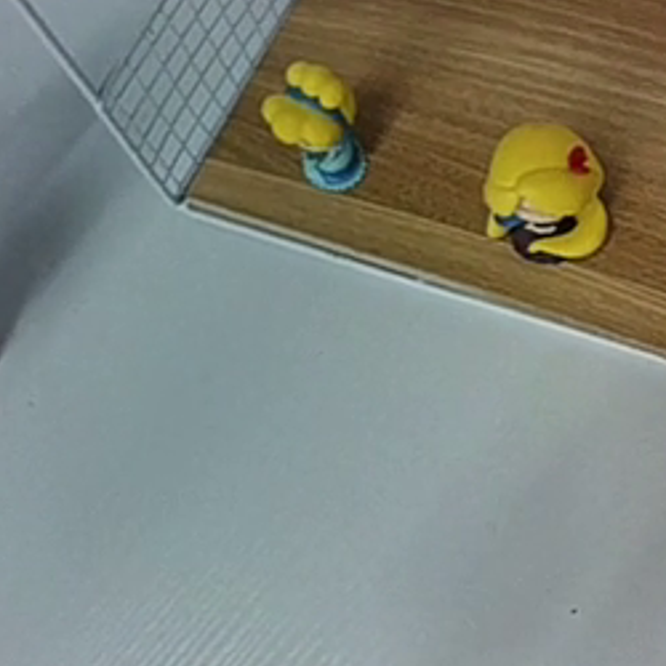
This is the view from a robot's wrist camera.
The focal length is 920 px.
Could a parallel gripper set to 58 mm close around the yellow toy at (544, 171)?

yes

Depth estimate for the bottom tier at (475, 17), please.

Somewhere near 363 mm.

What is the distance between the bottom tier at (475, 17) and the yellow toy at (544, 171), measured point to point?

It comes to 125 mm.

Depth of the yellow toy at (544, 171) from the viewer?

Looks like 267 mm.

